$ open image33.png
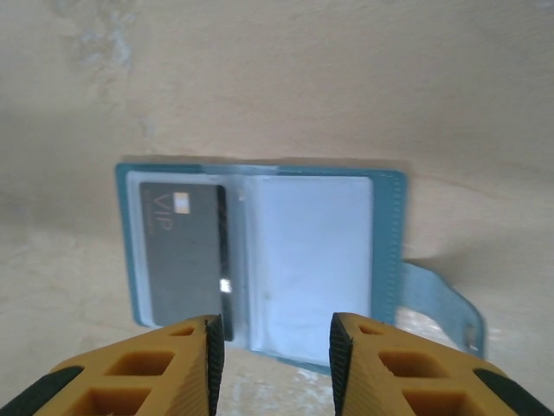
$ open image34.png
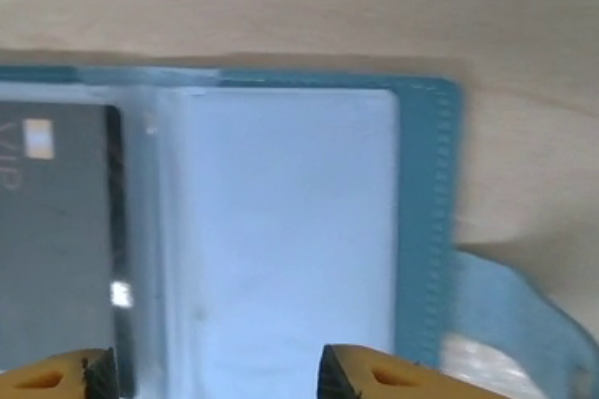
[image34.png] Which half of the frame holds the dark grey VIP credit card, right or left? Left.
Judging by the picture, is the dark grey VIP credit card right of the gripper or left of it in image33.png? Left.
